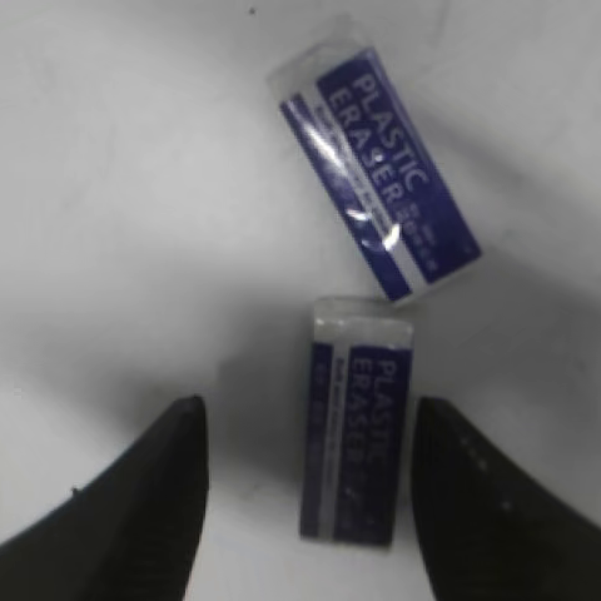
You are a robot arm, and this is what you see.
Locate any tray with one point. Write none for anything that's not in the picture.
none
Locate any blue-sleeved plastic eraser with one point. Write none for anything that's not in the picture.
(357, 432)
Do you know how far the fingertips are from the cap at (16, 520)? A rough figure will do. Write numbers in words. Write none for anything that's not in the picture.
none
